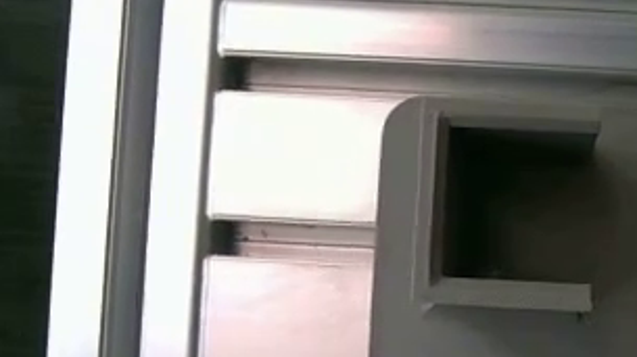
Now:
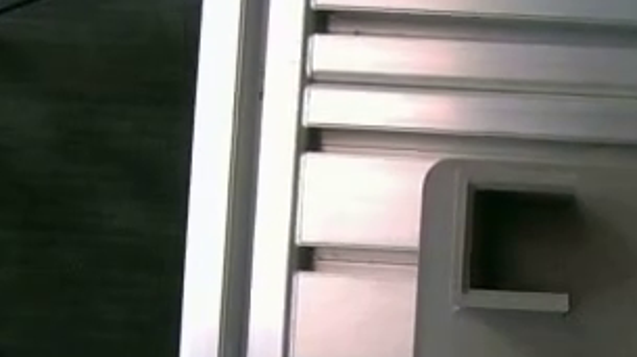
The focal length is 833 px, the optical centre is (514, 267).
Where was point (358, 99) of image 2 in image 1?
[293, 16]
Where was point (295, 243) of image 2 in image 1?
[207, 215]
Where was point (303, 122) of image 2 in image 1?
[219, 48]
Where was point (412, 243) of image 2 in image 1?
[368, 216]
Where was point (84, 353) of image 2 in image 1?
out of view
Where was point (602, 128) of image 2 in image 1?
[632, 56]
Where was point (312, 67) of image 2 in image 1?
out of view
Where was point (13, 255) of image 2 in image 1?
out of view
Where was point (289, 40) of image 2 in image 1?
out of view
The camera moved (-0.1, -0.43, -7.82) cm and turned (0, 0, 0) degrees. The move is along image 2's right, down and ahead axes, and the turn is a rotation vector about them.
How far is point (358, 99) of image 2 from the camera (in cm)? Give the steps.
In image 1: (293, 16)
Lens distortion: small
Without the rotation = (293, 16) rotated by (0, 0, 0) degrees = (293, 16)
Parallax in y = 16 - 99 = -83 px
Pixels from centre = 16 - 267 = -251 px
Depth = (focal length * move down - pixels from centre * move ahead) / parallax = (833 * (-0.43) - (-251) * (-7.82)) / (-83) = (-358.19 - 1962.82) / (-83) = -2321.01 / (-83) = 28.0 cm
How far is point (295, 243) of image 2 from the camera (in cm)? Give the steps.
In image 1: (207, 215)
Lens distortion: small
Without the rotation = (207, 215) rotated by (0, 0, 0) degrees = (207, 215)
Parallax in x = 207 - 295 = -88 px
Pixels from centre = 207 - 514 = -307 px
Depth = (focal length * move right - pixels from centre * move ahead) / parallax = (833 * (-0.1) - (-307) * (-7.82)) / (-88) = (-83.3 - 2400.74) / (-88) = -2484.04 / (-88) = 28.2 cm
